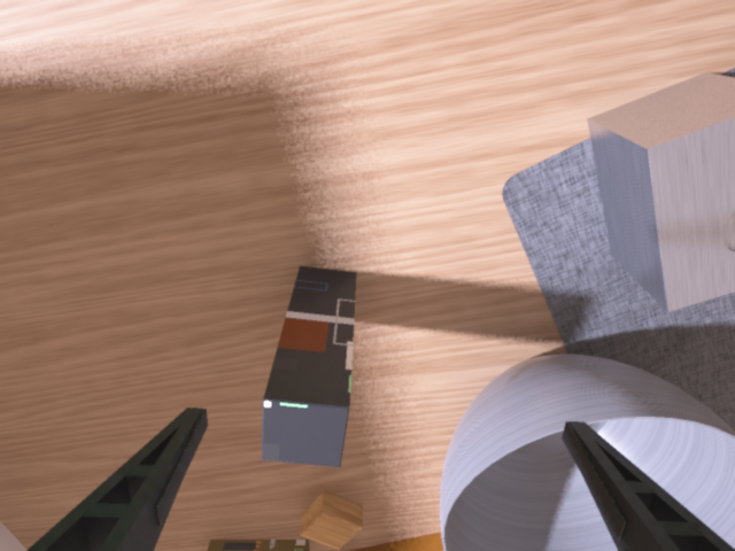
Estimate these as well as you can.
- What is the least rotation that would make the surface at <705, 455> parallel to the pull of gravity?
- 19 deg
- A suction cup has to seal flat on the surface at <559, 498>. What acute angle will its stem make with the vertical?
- 58 deg
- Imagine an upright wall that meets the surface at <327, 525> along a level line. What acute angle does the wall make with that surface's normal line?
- 0 deg
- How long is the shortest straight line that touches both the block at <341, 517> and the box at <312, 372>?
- 8.7 inches
